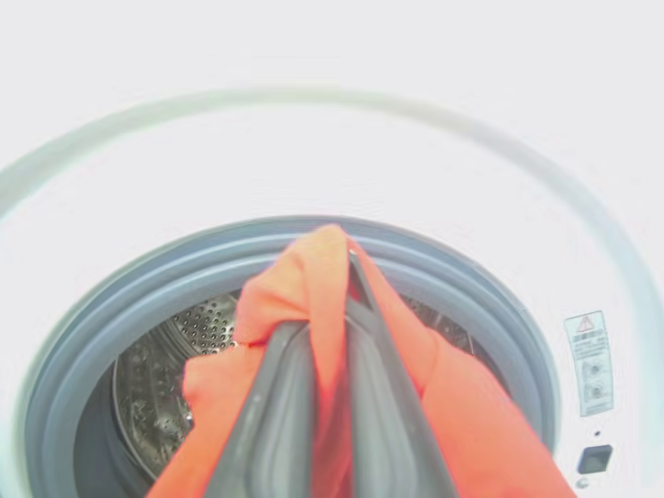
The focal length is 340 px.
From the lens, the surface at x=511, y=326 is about 20 cm away.
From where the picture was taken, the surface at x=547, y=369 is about 21 cm away.
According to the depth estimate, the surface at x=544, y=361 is 21 cm from the camera.
